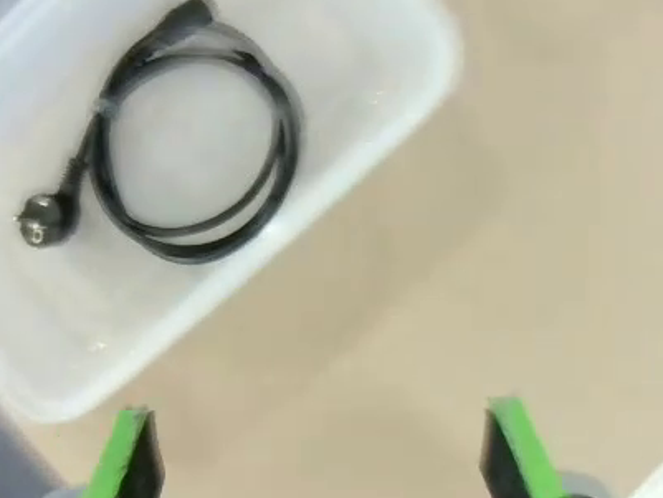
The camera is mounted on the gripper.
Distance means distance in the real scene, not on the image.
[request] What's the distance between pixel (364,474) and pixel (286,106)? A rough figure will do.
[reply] 28cm
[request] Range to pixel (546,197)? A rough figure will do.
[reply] 44cm
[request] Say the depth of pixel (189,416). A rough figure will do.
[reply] 43cm
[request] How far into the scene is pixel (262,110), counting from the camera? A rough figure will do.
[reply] 41cm
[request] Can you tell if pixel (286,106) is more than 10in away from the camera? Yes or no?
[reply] yes
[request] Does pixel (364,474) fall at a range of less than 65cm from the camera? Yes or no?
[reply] yes
